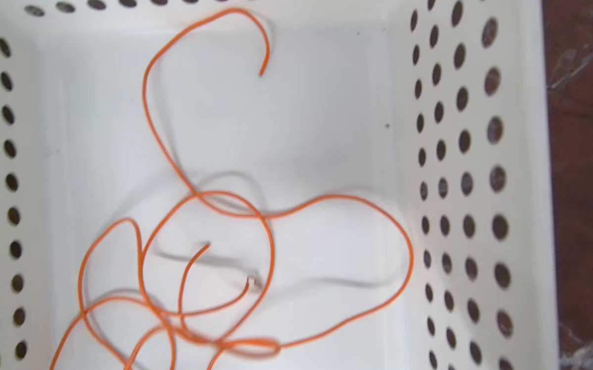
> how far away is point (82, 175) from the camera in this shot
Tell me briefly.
About 167 millimetres from the camera.
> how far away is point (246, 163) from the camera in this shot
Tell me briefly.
About 176 millimetres from the camera.
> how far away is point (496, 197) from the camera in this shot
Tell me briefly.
About 118 millimetres from the camera.
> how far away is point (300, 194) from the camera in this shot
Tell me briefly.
About 178 millimetres from the camera.
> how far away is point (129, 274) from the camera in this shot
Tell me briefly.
About 165 millimetres from the camera.
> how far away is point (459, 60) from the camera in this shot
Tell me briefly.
About 141 millimetres from the camera.
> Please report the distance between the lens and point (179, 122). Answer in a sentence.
Its depth is about 174 millimetres.
